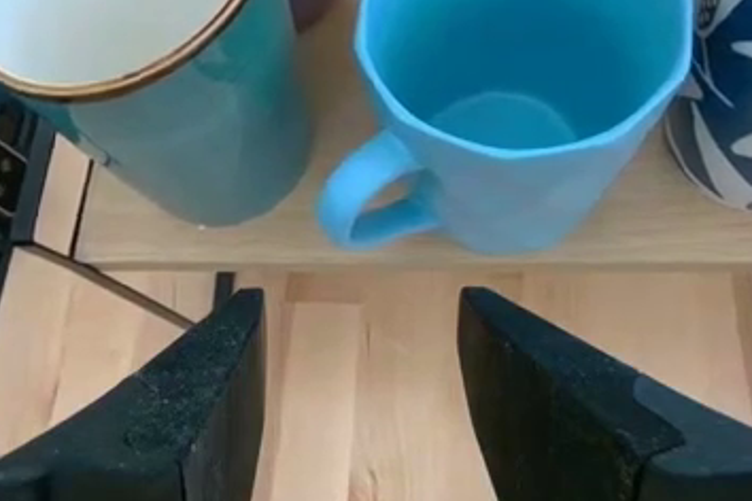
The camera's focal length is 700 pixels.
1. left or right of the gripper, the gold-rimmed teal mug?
left
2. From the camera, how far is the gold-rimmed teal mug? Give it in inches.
7.5
